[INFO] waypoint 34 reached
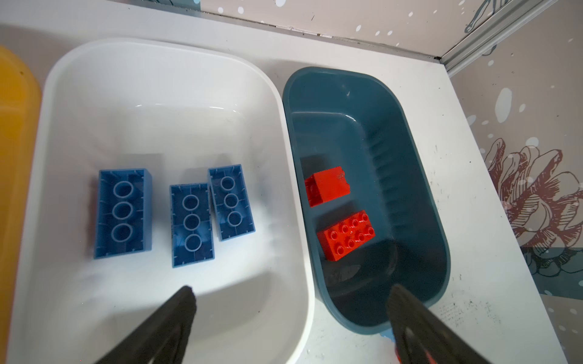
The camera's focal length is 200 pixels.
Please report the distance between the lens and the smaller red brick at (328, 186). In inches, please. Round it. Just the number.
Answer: 9
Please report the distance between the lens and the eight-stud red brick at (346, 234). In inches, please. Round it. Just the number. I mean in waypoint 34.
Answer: 9
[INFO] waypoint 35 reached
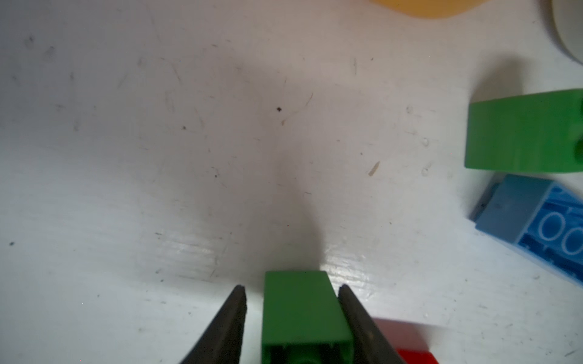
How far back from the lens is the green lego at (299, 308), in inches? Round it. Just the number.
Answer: 3
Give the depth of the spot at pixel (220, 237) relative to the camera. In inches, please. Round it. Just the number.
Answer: 4
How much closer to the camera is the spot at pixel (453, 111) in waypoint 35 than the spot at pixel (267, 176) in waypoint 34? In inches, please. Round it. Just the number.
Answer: 5
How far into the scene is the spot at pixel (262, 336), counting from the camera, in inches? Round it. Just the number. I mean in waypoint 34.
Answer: 7
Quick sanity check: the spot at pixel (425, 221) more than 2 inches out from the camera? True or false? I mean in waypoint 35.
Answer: true
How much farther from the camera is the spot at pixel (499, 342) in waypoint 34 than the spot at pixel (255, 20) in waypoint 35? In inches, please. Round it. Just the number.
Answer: 8
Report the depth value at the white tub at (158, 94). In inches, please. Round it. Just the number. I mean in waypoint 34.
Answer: 8
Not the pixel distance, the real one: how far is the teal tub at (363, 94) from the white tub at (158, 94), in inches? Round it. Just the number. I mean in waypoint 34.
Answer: 9
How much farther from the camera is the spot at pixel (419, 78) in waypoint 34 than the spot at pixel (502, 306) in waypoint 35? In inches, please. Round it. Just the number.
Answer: 12
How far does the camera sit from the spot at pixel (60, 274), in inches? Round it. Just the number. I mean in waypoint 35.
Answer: 4
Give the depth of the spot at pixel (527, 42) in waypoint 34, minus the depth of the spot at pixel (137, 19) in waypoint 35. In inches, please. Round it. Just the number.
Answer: 12
